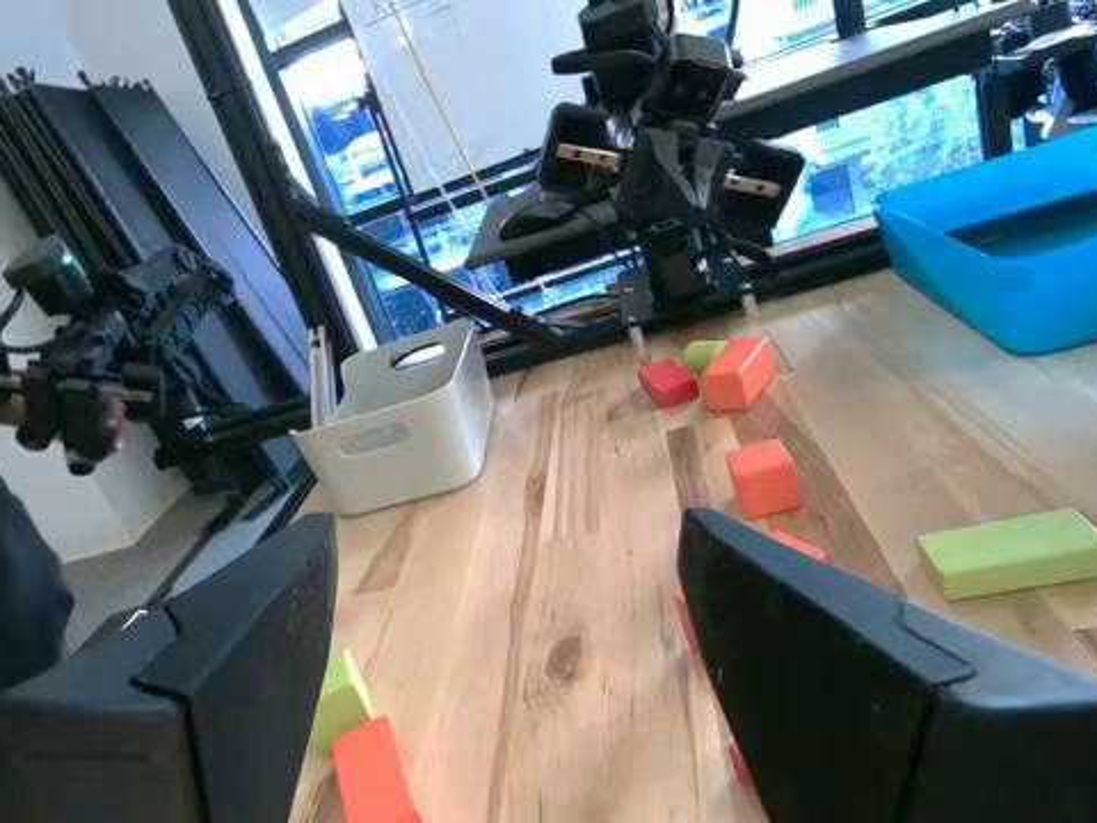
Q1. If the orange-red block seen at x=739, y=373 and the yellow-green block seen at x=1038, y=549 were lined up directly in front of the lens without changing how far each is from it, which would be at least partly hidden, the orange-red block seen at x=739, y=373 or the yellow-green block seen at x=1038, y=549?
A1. the orange-red block

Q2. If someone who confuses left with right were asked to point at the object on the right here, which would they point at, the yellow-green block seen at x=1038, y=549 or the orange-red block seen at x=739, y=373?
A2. the orange-red block

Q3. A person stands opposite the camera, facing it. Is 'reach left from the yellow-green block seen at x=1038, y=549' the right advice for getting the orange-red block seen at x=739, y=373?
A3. no

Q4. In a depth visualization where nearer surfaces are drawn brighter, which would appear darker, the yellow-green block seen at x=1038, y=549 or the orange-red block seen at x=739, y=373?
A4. the orange-red block

